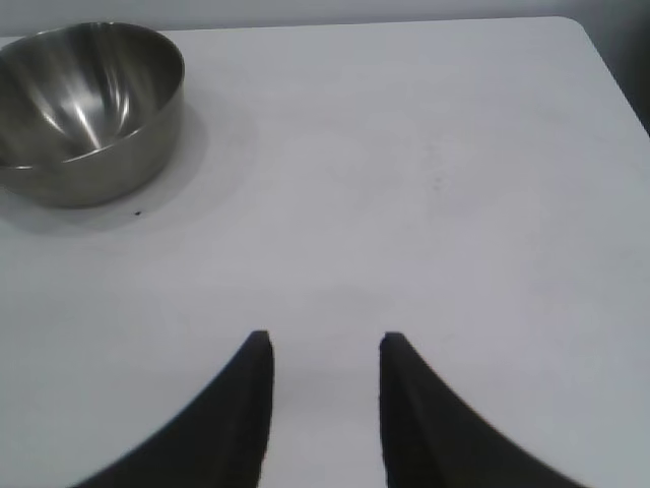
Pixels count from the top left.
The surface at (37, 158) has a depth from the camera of 0.50 m.
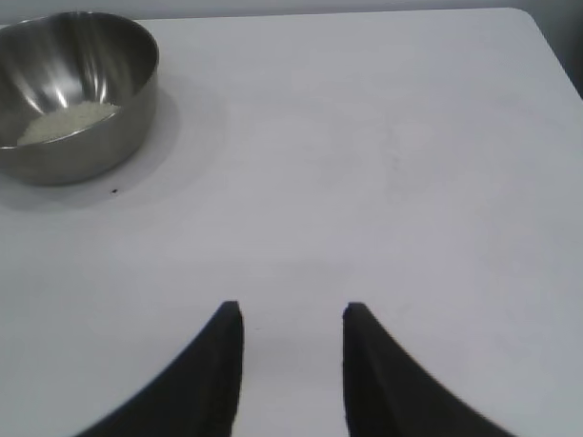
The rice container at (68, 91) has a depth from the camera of 0.53 m.
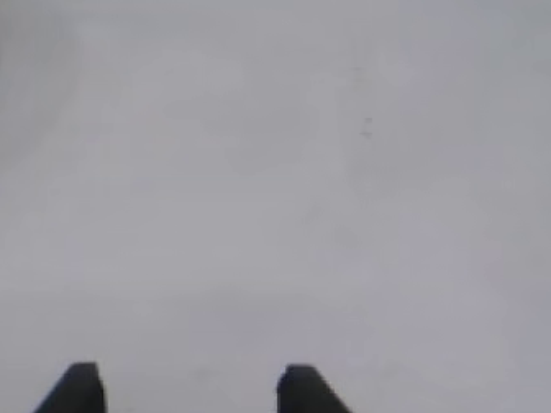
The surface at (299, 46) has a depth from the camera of 0.52 m.
